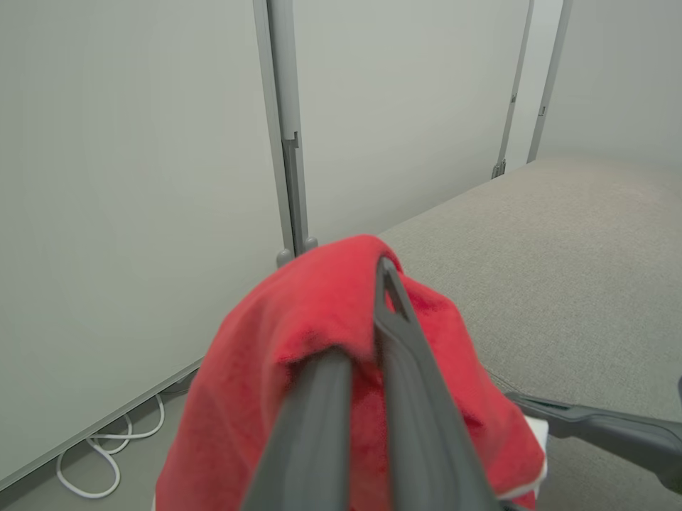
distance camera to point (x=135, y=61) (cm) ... 49.2
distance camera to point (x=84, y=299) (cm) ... 56.9
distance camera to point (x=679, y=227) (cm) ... 59.5
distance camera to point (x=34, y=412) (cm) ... 57.9
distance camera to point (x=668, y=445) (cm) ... 11.2
